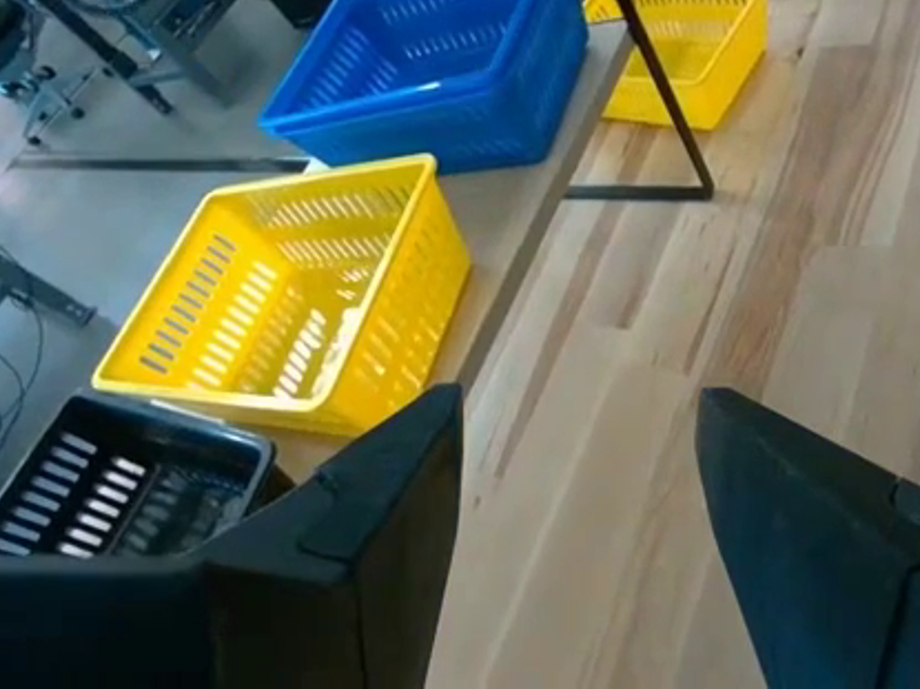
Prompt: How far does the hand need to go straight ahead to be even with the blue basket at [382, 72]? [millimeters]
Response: About 358mm.

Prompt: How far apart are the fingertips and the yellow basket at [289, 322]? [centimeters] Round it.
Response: About 32cm.

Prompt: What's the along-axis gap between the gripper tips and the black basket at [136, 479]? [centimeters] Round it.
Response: About 20cm.

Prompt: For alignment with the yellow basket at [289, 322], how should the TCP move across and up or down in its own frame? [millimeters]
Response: Left: 142mm and down: 91mm.

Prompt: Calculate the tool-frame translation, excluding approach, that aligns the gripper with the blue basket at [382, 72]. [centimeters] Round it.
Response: Left: 10cm and up: 4cm.

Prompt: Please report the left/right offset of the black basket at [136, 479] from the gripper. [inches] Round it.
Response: Left: 8in.

